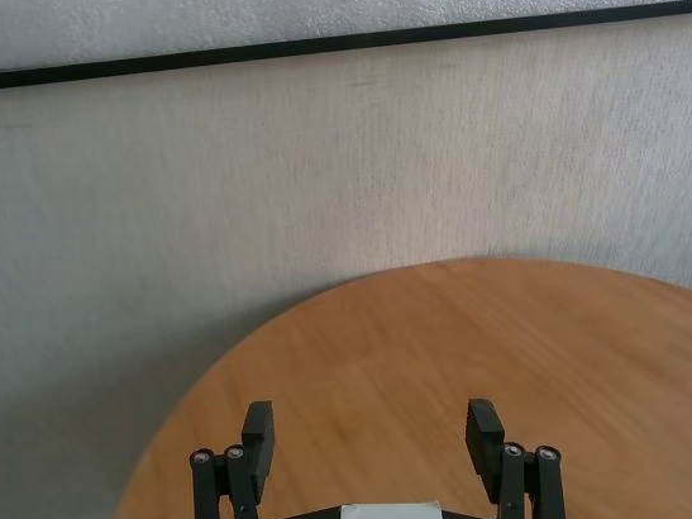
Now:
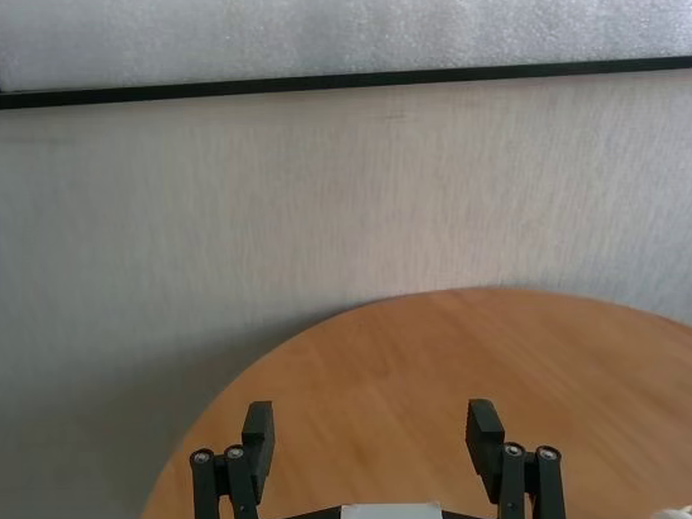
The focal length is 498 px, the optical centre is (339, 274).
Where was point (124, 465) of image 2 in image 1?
[116, 456]
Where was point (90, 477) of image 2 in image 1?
[83, 470]
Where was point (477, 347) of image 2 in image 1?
[464, 319]
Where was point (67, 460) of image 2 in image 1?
[58, 453]
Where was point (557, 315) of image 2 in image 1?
[546, 283]
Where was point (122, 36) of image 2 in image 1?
[67, 8]
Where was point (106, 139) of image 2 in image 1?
[65, 122]
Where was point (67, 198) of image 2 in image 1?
[30, 186]
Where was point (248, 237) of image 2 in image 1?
[222, 217]
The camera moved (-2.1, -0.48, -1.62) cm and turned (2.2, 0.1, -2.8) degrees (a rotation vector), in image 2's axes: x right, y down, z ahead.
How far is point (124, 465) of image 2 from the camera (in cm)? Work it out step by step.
In image 1: (116, 456)
Lens distortion: small
With the camera's turn undone = (116, 456) rotated by (-2.2, -0.1, 2.8) degrees = (102, 467)
Disparity in x = 102 - 124 = -22 px
Pixels from centre = 102 - 339 = -237 px
Depth = (focal length * move right - pixels from centre * move ahead) / disparity = (498 * (-2.1) - (-237) * (-1.62)) / (-22) = (-1045.8 - 383.94) / (-22) = -1429.74 / (-22) = 65.0 cm
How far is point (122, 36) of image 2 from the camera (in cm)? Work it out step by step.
In image 1: (67, 8)
Lens distortion: small
With the camera's turn undone = (67, 8) rotated by (-2.2, -0.1, 2.8) degrees = (84, 19)
Disparity in x = 84 - 122 = -38 px
Pixels from centre = 84 - 339 = -255 px
Depth = (focal length * move right - pixels from centre * move ahead) / disparity = (498 * (-2.1) - (-255) * (-1.62)) / (-38) = (-1045.8 - 413.1) / (-38) = -1458.9 / (-38) = 38.4 cm
